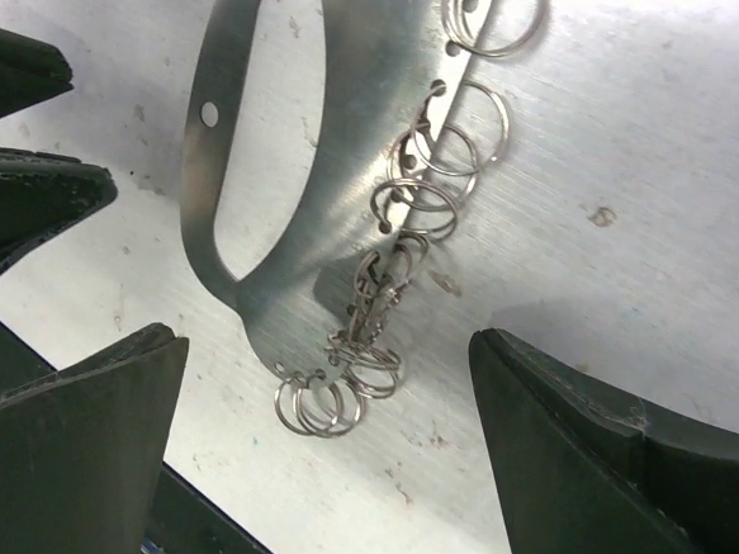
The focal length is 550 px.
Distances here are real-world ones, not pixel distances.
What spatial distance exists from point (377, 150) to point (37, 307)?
0.661 ft

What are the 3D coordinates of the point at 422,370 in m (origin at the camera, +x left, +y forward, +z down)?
(-0.016, 0.172, 0.029)

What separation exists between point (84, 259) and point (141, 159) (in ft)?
0.207

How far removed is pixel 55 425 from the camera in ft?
0.264

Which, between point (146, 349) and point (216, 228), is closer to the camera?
point (146, 349)

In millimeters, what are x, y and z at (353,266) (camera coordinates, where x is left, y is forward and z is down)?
(5, 170, -3)

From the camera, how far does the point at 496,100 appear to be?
13.6 cm

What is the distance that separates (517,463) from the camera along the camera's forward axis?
0.115 metres

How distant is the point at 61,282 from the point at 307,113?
0.511 ft

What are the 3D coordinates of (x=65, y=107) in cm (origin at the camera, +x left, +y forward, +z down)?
(11.8, 20.3, -6.6)

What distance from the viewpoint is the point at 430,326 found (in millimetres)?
166

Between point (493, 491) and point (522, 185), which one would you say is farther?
point (493, 491)

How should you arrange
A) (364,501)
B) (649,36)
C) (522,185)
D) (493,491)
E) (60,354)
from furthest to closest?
(60,354), (364,501), (493,491), (522,185), (649,36)

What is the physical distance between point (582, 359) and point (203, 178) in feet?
0.429

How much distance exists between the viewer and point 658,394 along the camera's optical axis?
144 mm

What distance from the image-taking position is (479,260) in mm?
152

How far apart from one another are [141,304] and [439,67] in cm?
15.3

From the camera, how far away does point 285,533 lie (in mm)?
229

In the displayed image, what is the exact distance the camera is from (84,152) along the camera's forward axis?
0.678 ft

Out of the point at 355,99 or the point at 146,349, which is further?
the point at 355,99

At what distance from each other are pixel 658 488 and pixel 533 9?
10.4cm

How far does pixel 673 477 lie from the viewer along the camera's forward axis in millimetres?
64

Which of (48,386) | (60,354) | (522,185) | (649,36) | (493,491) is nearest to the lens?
(48,386)
